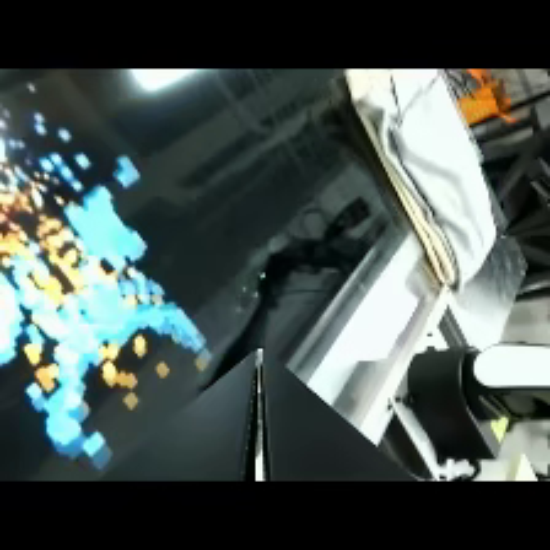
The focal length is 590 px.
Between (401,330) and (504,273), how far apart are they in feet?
1.303

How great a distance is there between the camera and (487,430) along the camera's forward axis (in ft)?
2.314

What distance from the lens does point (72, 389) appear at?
17.43 inches

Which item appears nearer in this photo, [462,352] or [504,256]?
[462,352]

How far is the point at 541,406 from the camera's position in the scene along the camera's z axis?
0.661 m

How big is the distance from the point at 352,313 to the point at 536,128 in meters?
1.358

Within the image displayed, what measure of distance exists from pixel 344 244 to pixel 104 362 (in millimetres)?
369

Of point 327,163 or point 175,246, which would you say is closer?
point 175,246

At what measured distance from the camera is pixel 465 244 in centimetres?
87.9

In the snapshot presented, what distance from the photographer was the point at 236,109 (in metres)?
0.634

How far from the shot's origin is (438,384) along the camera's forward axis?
0.706 metres

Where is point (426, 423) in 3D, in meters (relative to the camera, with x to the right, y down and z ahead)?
(0.212, 0.174, 0.736)

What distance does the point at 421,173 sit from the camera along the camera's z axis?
2.742ft

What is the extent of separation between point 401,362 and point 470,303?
0.263m

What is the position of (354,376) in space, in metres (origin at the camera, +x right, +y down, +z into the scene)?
(0.116, 0.109, 0.693)

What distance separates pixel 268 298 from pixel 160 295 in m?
0.137

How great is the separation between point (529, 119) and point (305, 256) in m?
1.438

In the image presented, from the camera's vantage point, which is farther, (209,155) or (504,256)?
(504,256)

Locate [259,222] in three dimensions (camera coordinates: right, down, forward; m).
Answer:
(0.003, -0.066, 0.626)

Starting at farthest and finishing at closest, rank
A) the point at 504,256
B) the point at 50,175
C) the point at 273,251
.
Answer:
the point at 504,256 → the point at 273,251 → the point at 50,175

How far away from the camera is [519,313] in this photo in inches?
119.29

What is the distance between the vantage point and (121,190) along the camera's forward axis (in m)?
0.508

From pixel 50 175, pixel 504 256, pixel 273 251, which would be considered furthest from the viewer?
pixel 504 256
